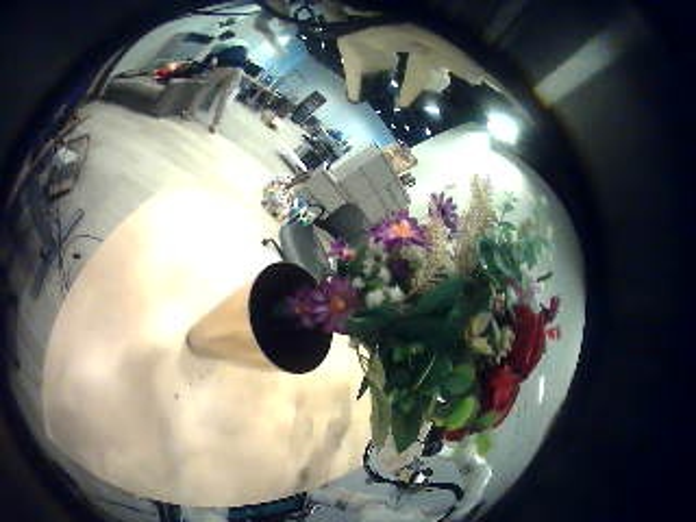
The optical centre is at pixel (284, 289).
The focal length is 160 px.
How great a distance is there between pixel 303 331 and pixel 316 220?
123.8cm

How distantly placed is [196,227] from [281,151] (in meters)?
3.699

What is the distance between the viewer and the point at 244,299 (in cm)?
12.1

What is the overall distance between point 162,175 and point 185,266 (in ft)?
4.386

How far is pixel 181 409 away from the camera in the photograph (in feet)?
0.759

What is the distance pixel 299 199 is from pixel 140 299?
2071mm

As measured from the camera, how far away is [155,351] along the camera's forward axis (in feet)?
0.792

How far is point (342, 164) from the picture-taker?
1952 mm

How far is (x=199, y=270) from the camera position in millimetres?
356

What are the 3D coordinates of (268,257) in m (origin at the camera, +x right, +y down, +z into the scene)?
(-0.061, -0.106, 0.532)

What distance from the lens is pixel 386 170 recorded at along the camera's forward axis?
1441mm

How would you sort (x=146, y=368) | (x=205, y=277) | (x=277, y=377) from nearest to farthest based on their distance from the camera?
(x=146, y=368)
(x=205, y=277)
(x=277, y=377)

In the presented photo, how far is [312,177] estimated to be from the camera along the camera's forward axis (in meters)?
1.799

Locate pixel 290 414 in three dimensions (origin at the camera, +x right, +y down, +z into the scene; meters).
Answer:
(0.009, 0.350, 0.385)

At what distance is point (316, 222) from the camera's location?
1.256 metres

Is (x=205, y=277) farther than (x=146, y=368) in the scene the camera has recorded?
Yes

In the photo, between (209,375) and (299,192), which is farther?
(299,192)

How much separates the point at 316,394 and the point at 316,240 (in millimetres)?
1150

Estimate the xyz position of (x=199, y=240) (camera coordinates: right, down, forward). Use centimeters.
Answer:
(-22.6, -12.7, 37.7)

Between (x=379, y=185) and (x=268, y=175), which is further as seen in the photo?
(x=268, y=175)

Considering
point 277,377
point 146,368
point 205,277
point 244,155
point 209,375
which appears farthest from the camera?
point 244,155

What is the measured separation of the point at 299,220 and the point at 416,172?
7.018ft

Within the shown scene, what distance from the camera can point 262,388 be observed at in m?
0.365
